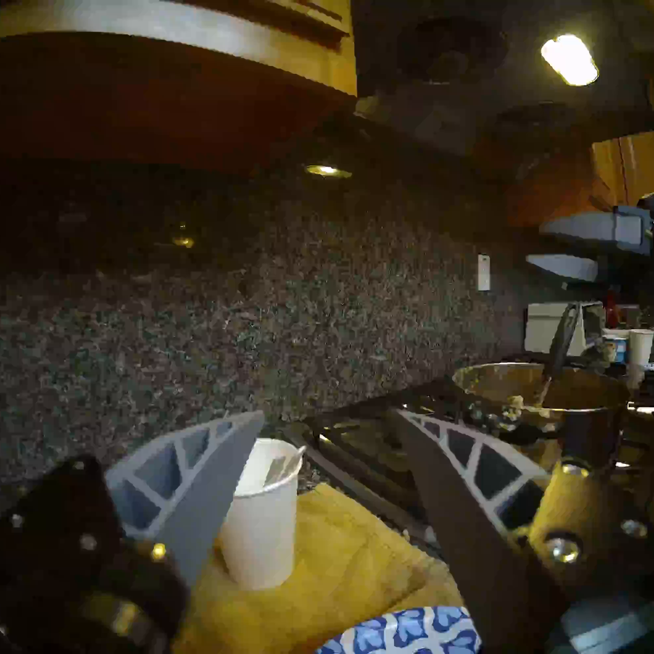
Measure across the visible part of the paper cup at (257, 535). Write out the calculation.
Physical size ≈ 12.8 cm
Endpoints: (254, 589), (264, 438)
Size in pixels = sqrt((264 - 254)^2 + (589 - 438)^2) = 151 px
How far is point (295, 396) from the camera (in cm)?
62.3
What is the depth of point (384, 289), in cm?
74.4
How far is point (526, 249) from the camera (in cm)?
117.1
